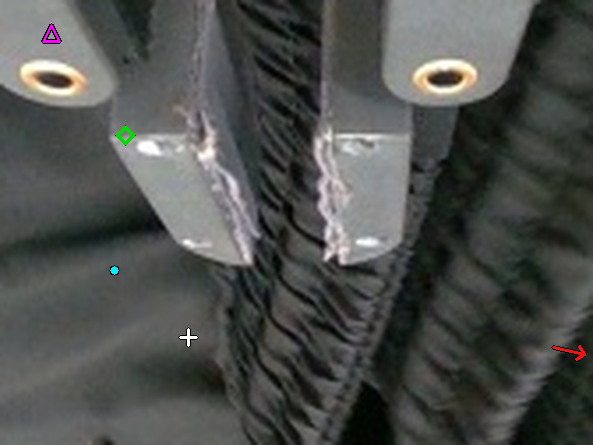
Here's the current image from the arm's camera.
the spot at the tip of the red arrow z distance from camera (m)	0.139
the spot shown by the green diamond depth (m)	0.075
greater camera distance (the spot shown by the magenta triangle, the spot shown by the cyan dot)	spot shown by the cyan dot
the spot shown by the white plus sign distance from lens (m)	0.221
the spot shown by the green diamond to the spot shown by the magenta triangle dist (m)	0.013
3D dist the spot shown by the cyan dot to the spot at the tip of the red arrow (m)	0.120
